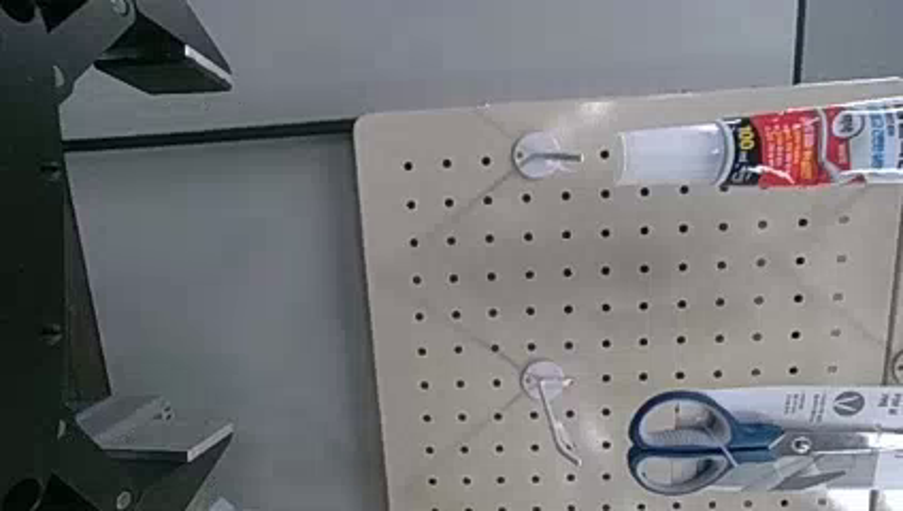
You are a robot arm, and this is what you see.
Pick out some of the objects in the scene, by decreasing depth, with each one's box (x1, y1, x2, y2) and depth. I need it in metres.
- white hook: [522, 360, 581, 466], 0.364 m
- beige pegboard: [356, 81, 903, 511], 0.350 m
- white hook: [513, 132, 584, 179], 0.335 m
- blue-handled scissors: [628, 390, 903, 496], 0.289 m
- red glue tube: [618, 98, 903, 187], 0.227 m

